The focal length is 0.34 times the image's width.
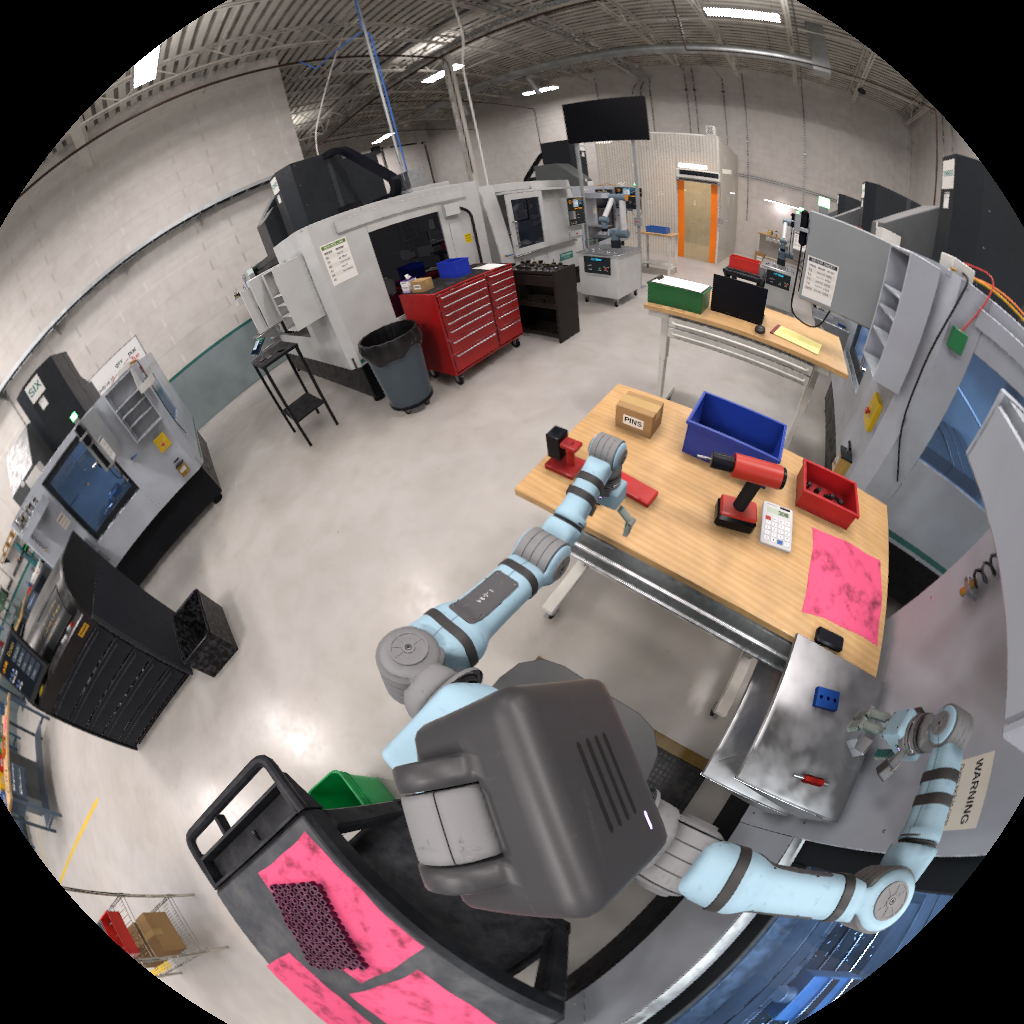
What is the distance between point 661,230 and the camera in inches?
183.69

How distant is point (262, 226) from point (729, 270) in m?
5.491

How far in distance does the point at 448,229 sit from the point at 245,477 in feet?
11.331

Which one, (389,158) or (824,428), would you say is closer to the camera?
(824,428)

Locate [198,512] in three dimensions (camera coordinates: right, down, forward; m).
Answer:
(-3.376, 0.005, 2.746)

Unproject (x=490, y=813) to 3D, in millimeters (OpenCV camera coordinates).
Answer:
(-10, 136, 118)

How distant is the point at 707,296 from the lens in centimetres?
154.1

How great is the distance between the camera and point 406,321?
2793 millimetres

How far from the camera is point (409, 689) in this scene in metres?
0.377

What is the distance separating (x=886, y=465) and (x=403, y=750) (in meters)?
1.949

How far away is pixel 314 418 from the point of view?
3543 mm

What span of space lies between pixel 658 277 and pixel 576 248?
423.4cm

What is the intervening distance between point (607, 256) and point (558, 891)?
5.166 metres

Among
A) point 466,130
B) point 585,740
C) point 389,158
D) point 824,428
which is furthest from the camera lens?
point 389,158

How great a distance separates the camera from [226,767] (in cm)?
128.6

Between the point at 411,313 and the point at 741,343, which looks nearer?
the point at 741,343

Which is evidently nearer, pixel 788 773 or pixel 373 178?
pixel 788 773

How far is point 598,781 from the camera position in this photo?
4.91 inches

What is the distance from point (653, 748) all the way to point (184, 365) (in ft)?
24.271

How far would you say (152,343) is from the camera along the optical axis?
314.9 centimetres

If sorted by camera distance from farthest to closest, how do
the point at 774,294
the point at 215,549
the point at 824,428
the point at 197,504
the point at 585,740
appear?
the point at 774,294
the point at 197,504
the point at 215,549
the point at 824,428
the point at 585,740

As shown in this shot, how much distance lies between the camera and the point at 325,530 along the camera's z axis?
239.3 centimetres

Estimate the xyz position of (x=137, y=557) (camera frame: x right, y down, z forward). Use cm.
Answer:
(-398.5, 48.4, 220.5)
